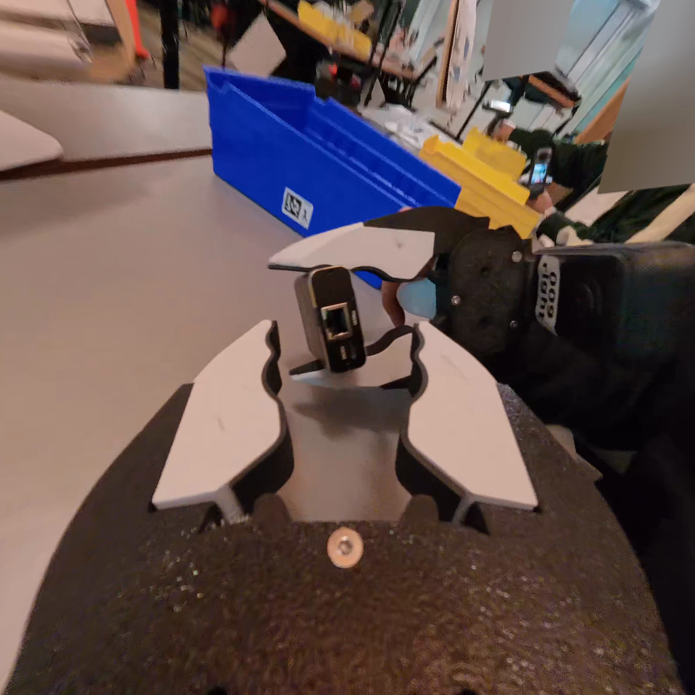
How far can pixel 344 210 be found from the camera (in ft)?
1.040

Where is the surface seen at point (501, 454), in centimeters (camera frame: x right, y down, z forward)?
(3.6, 2.5, 6.9)

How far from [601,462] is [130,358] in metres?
0.486

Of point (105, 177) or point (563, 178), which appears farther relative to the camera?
point (563, 178)

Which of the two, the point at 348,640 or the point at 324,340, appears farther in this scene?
the point at 324,340

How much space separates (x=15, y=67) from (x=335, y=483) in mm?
344

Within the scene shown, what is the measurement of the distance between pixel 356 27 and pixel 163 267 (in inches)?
156.74

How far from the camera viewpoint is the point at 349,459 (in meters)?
0.212

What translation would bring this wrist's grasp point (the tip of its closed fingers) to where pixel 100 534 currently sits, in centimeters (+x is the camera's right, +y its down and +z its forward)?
(-4.6, 4.5, -8.9)

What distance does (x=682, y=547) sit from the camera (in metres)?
0.233

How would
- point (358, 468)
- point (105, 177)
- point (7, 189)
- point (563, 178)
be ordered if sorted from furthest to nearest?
point (563, 178) > point (105, 177) > point (7, 189) > point (358, 468)

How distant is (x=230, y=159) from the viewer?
35.2cm

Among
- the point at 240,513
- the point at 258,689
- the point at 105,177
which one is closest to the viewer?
the point at 258,689

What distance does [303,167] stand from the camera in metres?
0.310

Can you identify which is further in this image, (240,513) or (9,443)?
(9,443)

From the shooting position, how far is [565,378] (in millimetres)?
272

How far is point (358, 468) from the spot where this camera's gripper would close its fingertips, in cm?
12.0

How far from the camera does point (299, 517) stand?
0.582 ft

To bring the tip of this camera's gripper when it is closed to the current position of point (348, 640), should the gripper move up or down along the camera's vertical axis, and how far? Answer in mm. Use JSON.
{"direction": "down", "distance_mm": 51}

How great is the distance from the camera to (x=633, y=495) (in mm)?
282

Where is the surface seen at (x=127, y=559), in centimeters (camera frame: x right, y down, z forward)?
(-3.8, 3.7, 5.1)

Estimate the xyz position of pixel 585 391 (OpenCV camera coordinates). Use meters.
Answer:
(0.225, 0.042, 0.276)

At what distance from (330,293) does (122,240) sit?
0.228 meters

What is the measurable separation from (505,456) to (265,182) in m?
0.382

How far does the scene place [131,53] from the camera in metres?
0.257

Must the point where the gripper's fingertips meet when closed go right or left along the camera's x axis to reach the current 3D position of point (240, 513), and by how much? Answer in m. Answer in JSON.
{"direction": "left", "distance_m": 0.024}

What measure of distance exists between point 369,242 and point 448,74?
1074 mm
